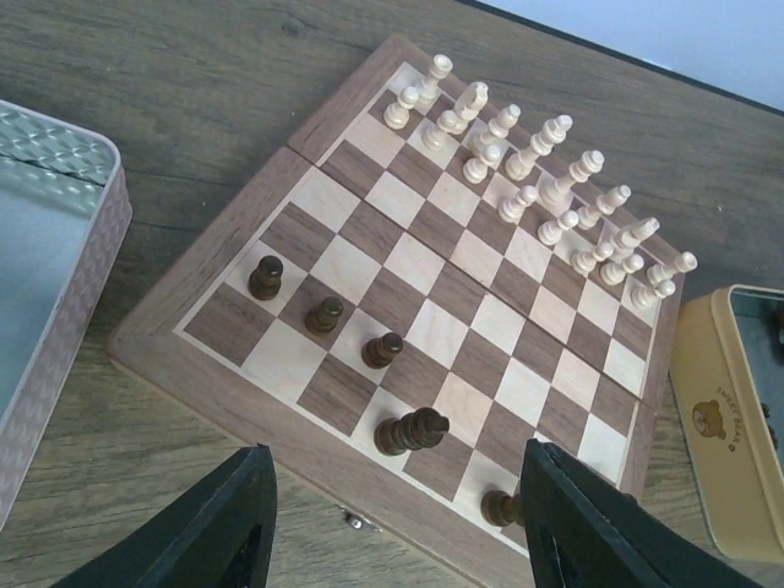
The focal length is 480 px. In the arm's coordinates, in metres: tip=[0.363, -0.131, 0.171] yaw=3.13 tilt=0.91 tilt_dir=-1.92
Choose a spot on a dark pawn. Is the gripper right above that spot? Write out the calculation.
Dark pawn: pixel (265, 278)
Spot straight below the gripper: (280, 492)
Offset right in the image ≈ -0.019 m
Offset up in the image ≈ 0.089 m
Image right, in the arm's axes = (cos(yaw), sin(yaw)) = (cos(3.13), sin(3.13)) = (-1.000, 0.012)
Image up, in the arm's axes = (-sin(yaw), cos(yaw)) = (-0.012, -1.000)
Move = offset right · image right + offset up · image up = -0.019 · (-1.000, 0.012) + 0.089 · (-0.012, -1.000) = (0.018, -0.089) m
Target = tip + move = (0.363, -0.131) + (0.018, -0.089) = (0.381, -0.220) m
Length of the move = √(0.018² + (-0.089)²) = 0.091 m
Lined up (within 0.02 m)? 0.091 ≥ 0.02, so no
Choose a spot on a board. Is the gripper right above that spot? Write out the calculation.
Board: pixel (523, 349)
Spot straight below the gripper: (280, 492)
Offset right in the image ≈ 0.136 m
Offset up in the image ≈ 0.080 m
Image right, in the arm's axes = (cos(yaw), sin(yaw)) = (cos(3.13), sin(3.13)) = (-1.000, 0.012)
Image up, in the arm's axes = (-sin(yaw), cos(yaw)) = (-0.012, -1.000)
Move = offset right · image right + offset up · image up = 0.136 · (-1.000, 0.012) + 0.080 · (-0.012, -1.000) = (-0.137, -0.078) m
Target = tip + move = (0.363, -0.131) + (-0.137, -0.078) = (0.226, -0.209) m
Length of the move = √((-0.137)² + (-0.078)²) = 0.158 m
Lined up (within 0.02 m)? 0.158 ≥ 0.02, so no
